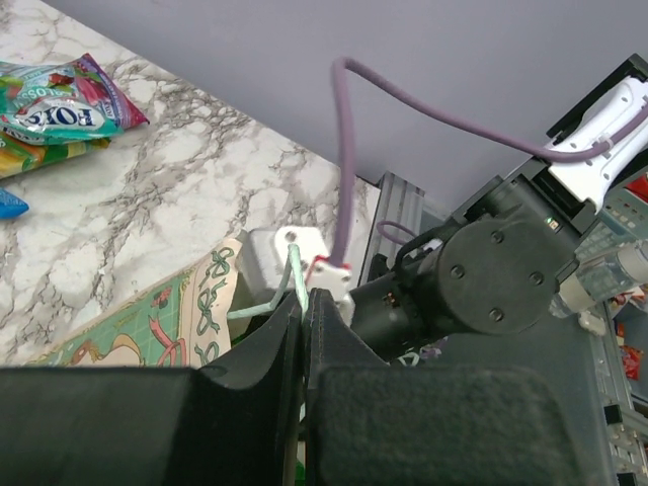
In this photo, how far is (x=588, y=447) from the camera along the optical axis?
64.0cm

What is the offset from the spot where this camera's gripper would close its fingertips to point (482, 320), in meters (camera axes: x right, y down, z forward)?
(0.081, 0.016, 0.039)

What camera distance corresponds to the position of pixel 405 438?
0.030 metres

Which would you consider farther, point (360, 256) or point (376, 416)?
point (360, 256)

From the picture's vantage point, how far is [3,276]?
40.8 cm

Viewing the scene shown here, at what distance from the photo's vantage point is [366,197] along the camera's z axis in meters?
0.723

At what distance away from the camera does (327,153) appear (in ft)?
2.514

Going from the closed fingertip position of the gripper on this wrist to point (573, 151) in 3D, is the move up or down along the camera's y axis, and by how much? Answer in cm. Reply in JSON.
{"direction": "up", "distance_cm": 9.1}

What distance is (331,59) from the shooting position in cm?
63.3

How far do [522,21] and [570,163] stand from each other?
14.05 inches

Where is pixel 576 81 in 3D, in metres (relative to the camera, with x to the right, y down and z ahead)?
(0.362, -0.243, 0.571)

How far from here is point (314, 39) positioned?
24.29 inches

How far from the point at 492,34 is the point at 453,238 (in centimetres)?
49.1

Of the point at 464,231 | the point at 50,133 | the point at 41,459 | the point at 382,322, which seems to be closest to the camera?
the point at 41,459

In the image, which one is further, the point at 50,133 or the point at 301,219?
the point at 301,219

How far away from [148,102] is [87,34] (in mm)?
161

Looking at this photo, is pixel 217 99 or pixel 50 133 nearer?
pixel 50 133

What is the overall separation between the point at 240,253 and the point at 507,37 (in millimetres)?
538

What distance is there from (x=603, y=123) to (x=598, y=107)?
4.8 centimetres

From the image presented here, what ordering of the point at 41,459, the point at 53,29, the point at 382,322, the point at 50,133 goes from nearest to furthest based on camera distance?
1. the point at 41,459
2. the point at 382,322
3. the point at 50,133
4. the point at 53,29

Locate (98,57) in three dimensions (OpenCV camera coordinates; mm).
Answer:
(-363, -302, 621)

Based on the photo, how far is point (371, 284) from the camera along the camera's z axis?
280 millimetres

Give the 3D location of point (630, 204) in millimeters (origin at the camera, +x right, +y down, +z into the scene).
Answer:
(667, -98, 865)

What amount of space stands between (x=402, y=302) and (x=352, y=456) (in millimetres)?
238

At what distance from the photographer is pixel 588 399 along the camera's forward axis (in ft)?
2.285

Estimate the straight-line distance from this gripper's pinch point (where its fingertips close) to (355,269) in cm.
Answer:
47.9

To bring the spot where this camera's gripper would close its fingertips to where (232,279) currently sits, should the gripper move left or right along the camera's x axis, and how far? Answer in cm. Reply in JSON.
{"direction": "left", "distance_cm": 4.4}
